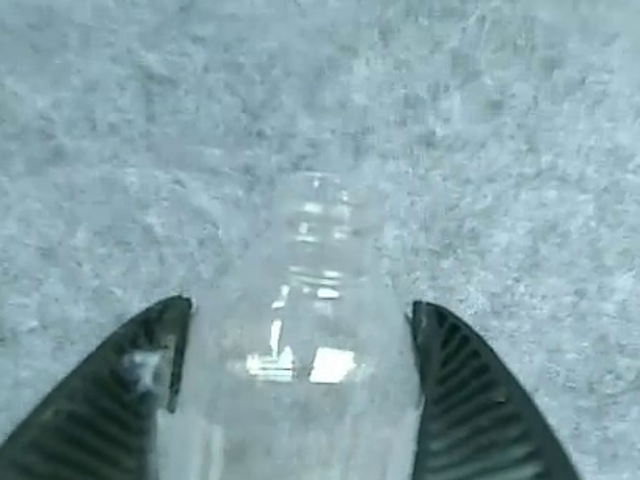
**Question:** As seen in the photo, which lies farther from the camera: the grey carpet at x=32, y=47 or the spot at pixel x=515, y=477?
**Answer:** the grey carpet at x=32, y=47

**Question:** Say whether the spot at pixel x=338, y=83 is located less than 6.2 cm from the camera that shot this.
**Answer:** no

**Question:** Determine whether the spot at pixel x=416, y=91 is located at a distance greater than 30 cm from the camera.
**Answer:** no

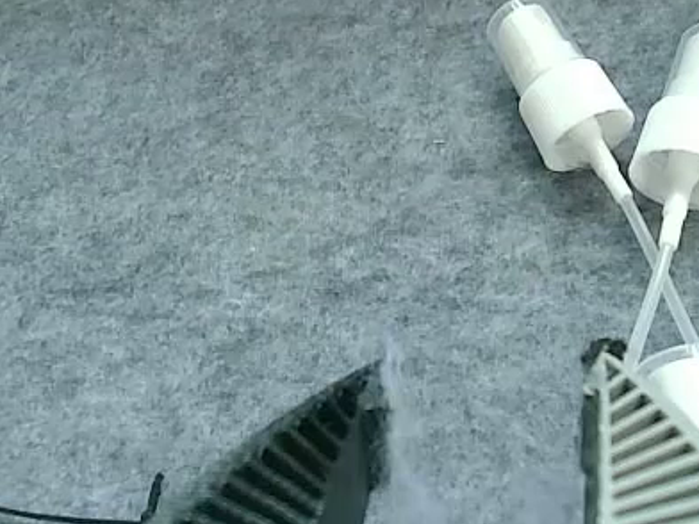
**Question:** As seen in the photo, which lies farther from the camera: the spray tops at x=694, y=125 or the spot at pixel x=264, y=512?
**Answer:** the spray tops at x=694, y=125

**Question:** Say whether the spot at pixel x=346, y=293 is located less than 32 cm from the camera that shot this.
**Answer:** yes

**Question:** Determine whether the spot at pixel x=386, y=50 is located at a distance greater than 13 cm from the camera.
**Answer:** yes

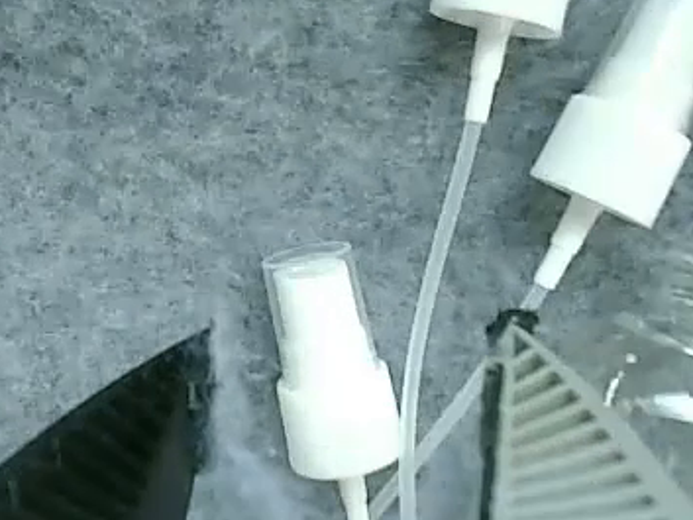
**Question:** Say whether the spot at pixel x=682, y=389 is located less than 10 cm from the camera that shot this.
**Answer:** no

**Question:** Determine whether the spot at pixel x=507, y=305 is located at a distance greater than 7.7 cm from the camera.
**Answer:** yes

